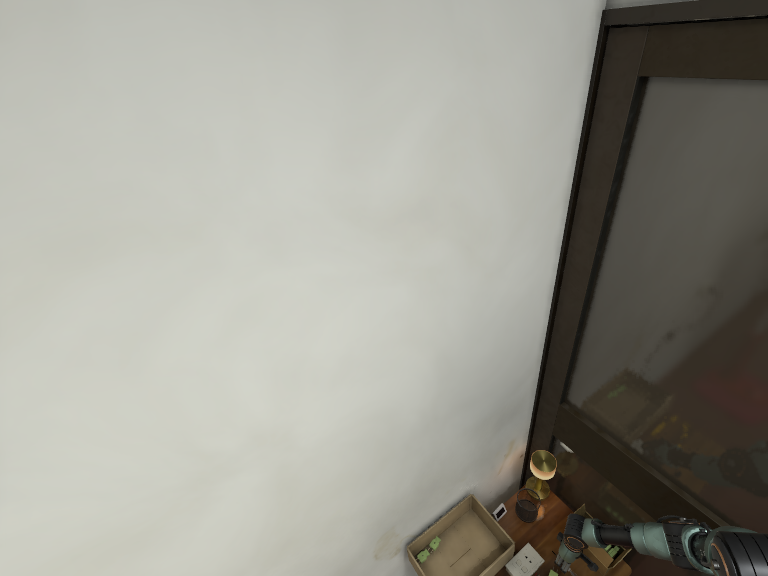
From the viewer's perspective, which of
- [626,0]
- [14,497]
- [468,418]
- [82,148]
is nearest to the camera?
[82,148]

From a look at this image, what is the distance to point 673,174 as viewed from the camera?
74.3 centimetres

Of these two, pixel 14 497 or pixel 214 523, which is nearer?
pixel 14 497

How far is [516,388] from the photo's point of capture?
4.098ft

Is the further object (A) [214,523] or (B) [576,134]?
(B) [576,134]

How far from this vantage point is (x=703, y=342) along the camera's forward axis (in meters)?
0.823

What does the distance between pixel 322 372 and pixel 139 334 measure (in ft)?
1.054

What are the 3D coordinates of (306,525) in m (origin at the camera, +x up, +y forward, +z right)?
(-0.590, 0.933, -0.192)

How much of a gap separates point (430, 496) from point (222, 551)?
69.0 cm

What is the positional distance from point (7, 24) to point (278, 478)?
0.796 meters

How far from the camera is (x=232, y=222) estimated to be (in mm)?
510

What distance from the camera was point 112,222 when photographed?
0.436 meters

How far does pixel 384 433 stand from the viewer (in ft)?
3.084

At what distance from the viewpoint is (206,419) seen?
2.067 feet

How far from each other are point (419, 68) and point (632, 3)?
1.459ft

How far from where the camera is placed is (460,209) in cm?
73.6

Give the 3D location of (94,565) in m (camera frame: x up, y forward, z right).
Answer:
(-0.471, 0.638, -0.492)

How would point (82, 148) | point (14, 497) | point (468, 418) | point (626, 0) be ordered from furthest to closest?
point (468, 418), point (626, 0), point (14, 497), point (82, 148)

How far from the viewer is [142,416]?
565mm

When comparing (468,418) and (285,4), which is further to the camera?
(468,418)

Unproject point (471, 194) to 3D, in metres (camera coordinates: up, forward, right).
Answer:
(0.183, 0.734, 0.171)

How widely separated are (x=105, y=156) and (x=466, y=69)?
52.0 centimetres

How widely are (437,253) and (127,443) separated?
2.009 ft
